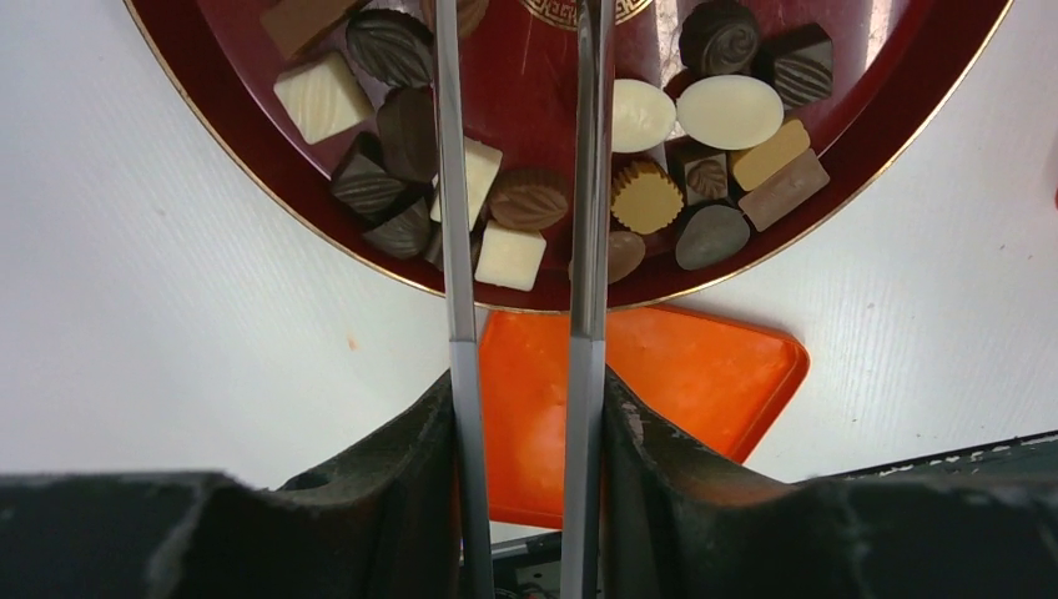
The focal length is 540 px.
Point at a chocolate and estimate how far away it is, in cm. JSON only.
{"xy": [721, 30], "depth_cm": 19.4}
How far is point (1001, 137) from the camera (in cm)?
24.7
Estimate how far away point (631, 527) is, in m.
0.08
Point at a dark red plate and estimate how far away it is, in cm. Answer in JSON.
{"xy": [908, 43], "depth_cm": 21.5}
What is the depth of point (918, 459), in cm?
38.1
